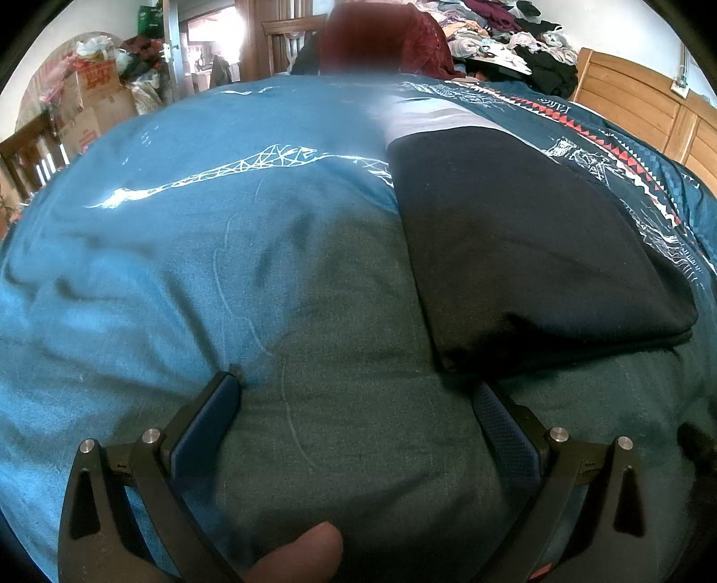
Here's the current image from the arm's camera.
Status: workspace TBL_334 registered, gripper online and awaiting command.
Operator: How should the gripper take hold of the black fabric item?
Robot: Pinch its near edge gently
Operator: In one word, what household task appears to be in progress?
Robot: Folding
Operator: Which is farther away in this picture, the point at (356, 337) or the blue bedspread located at (179, 250)? Reply in plain English.
Robot: The blue bedspread located at (179, 250) is deeper.
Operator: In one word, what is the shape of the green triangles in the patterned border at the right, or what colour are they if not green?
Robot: Red
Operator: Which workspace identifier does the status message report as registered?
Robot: TBL_334
Operator: Need depth of the point at (446, 233) from the camera. Reply in plain English.
Robot: Roughly 5.2 inches.
